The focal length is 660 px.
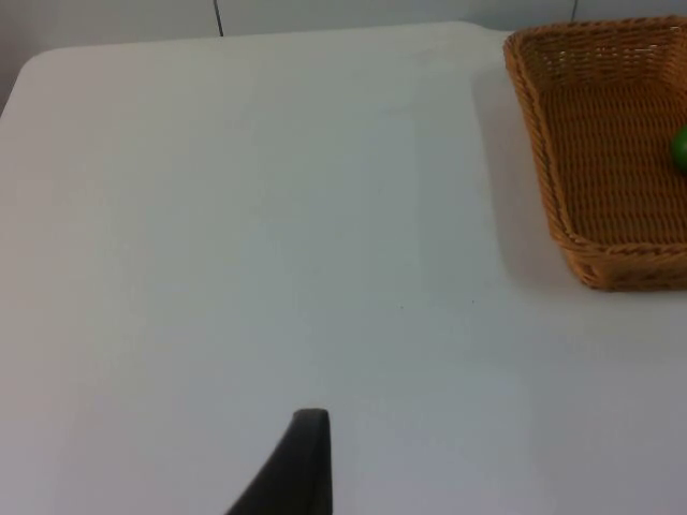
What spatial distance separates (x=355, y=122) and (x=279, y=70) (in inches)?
5.01

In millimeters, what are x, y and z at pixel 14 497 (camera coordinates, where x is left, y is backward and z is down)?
(207, -412, 141)

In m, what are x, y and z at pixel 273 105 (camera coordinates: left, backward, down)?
(0.076, -0.678, -0.168)

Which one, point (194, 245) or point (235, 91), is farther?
point (235, 91)

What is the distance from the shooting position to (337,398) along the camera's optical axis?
45.0cm

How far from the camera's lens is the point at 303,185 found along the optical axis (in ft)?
1.95

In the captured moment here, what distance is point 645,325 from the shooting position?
19.01 inches

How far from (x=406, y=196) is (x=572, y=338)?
190 mm

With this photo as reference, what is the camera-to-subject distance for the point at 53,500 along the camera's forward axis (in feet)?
1.34

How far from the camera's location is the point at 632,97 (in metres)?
0.65

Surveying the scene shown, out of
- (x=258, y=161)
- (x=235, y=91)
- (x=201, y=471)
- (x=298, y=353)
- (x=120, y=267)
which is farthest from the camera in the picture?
(x=235, y=91)

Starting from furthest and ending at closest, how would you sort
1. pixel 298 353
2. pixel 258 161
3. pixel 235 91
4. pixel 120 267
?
1. pixel 235 91
2. pixel 258 161
3. pixel 120 267
4. pixel 298 353

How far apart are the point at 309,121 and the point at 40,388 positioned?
35.0 cm

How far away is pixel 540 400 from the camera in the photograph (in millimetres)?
445

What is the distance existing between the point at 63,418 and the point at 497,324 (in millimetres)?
310

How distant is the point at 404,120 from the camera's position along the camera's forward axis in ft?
2.15

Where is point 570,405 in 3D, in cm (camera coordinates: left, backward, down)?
(-14.9, -44.3, 9.1)

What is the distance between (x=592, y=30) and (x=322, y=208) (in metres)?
0.32

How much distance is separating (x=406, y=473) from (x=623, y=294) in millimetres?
222

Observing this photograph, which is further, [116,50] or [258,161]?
[116,50]

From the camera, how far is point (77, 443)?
1.425 ft

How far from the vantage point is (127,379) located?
46.5 centimetres

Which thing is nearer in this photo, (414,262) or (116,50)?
(414,262)
